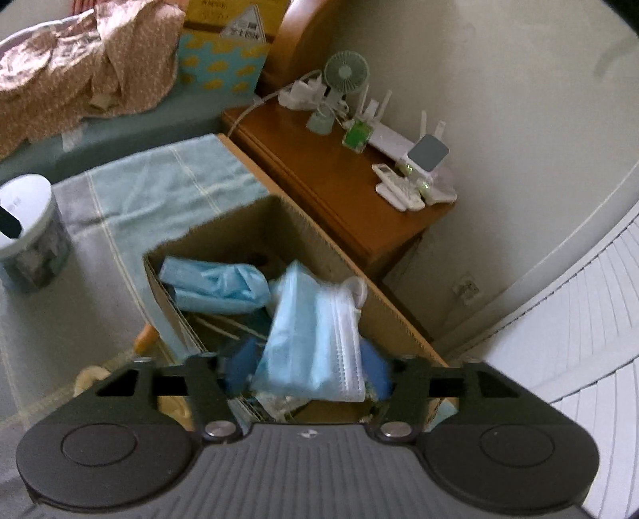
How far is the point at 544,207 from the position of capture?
1.770 feet

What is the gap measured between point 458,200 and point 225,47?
73.0cm

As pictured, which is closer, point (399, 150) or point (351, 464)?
point (351, 464)

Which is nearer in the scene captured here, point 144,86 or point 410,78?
point 144,86

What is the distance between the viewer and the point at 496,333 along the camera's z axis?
2.227 ft

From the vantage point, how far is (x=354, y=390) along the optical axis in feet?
0.400

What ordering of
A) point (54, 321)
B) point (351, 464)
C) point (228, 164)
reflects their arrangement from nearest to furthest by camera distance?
point (351, 464), point (54, 321), point (228, 164)

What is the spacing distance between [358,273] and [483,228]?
0.625m

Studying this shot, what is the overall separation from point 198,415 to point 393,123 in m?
0.855

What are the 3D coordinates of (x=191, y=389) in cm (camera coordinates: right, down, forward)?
(-3.2, 3.1, 7.3)

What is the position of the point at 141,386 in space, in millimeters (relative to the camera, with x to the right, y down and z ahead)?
(-46, 31, 68)

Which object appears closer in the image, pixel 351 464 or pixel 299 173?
pixel 351 464

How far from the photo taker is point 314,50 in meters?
0.638

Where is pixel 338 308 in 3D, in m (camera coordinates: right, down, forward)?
(0.014, 0.016, 0.138)

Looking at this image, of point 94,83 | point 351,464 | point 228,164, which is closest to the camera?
point 351,464

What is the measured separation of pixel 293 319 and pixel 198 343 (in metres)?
0.080

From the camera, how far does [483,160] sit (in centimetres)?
61.1

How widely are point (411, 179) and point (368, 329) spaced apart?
1.518ft

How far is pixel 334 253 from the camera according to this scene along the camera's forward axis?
0.248m

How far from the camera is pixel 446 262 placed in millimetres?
813

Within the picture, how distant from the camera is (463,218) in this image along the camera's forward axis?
719 mm

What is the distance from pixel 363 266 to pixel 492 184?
0.447 m

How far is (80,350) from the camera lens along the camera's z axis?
0.192 meters
